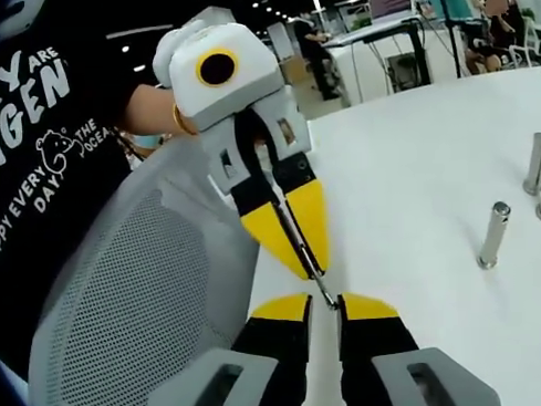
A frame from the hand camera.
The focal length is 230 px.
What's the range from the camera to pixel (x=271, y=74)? Around 14.3 centimeters.
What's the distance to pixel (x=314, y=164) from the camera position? Around 37.1 centimeters.
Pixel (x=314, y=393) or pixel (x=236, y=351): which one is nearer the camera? Pixel (x=236, y=351).
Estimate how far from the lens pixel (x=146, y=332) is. Around 20.3 centimeters.
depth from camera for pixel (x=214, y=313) Around 26.6 centimeters.
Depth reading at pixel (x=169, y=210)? Around 29.2 centimeters.
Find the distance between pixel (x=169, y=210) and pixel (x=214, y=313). Around 14.1 centimeters.
